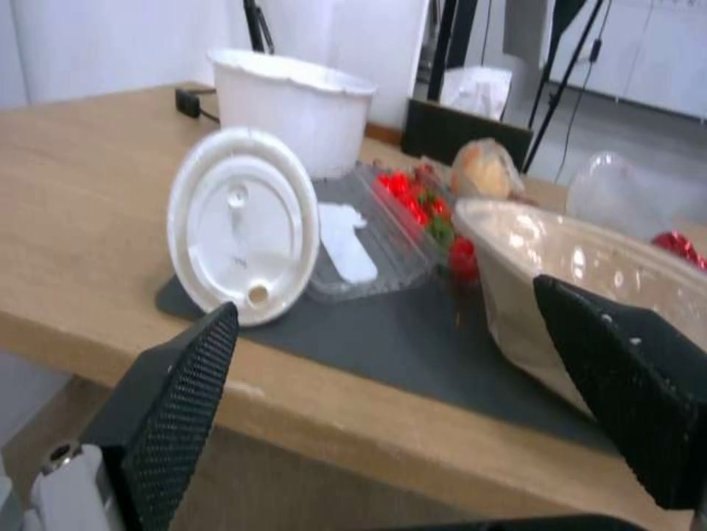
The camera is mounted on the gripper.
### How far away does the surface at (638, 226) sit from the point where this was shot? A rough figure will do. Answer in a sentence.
The range from the camera to the surface at (638, 226) is 42 cm.

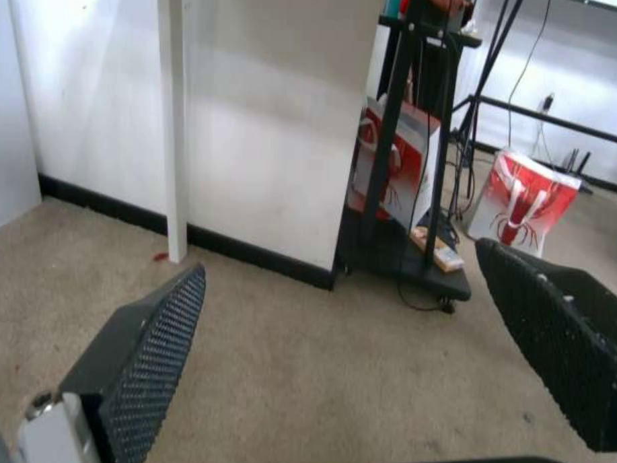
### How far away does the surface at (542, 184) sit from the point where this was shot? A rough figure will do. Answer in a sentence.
The range from the camera to the surface at (542, 184) is 124 cm.

